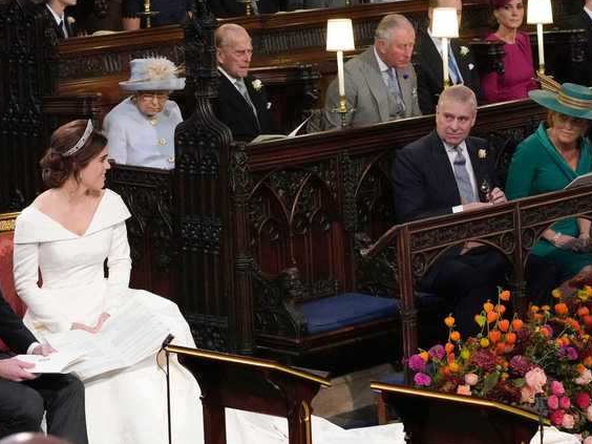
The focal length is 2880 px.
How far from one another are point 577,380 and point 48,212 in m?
2.24

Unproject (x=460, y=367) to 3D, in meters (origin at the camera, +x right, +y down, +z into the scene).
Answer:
(0.64, 0.57, 11.32)

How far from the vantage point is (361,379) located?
13749 mm

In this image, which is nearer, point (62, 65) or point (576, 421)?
point (576, 421)

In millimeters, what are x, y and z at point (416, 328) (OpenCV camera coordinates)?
(509, 449, 12216)

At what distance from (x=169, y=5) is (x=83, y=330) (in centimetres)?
909

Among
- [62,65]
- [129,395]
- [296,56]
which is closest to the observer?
[129,395]

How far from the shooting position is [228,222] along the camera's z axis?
42.1 ft

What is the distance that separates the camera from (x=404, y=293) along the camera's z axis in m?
12.0

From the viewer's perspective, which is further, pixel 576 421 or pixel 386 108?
pixel 386 108

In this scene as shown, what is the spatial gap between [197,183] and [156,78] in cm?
183

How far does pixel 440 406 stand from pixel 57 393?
2.69 m

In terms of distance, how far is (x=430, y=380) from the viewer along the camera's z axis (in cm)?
1138

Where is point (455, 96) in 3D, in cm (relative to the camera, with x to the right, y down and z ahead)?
(74, -58, 1334)

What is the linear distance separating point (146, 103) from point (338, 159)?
1371 mm

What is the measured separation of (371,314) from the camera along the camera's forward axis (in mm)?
12973

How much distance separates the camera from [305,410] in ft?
26.4

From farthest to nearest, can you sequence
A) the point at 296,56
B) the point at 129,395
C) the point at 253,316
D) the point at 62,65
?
the point at 296,56
the point at 62,65
the point at 253,316
the point at 129,395

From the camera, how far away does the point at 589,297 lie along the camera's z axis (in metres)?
12.6

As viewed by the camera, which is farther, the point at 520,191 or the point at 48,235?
the point at 520,191

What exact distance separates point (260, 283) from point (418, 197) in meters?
1.10

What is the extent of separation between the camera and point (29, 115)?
49.8 feet

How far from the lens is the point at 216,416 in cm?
857
